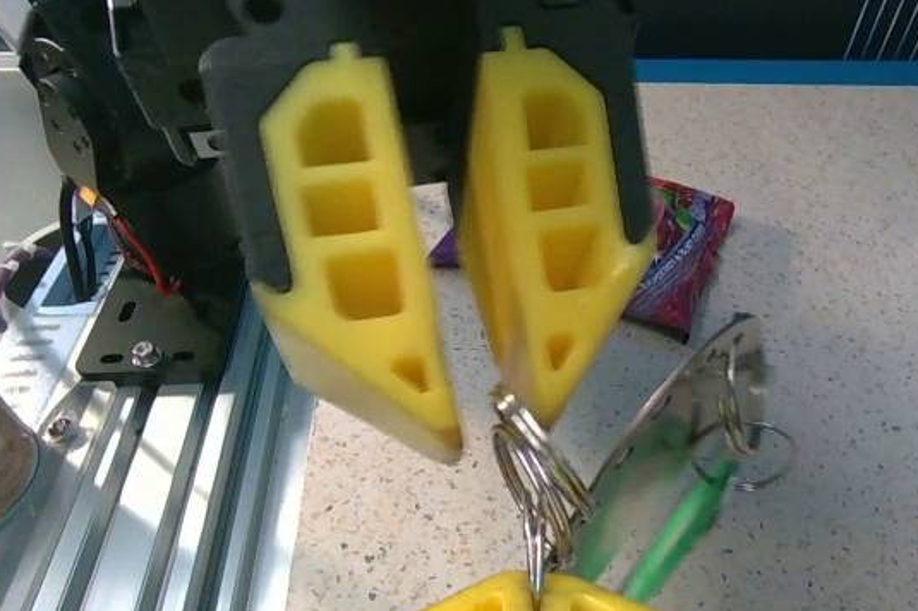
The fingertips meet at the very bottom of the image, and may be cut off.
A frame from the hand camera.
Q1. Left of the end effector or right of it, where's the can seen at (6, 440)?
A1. Hmm, left.

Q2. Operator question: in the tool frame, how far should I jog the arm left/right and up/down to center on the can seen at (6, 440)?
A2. You'd move 22.0 centimeters to the left and 8.0 centimeters down.

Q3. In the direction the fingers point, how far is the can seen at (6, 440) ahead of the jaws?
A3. Close to 16.4 centimeters.

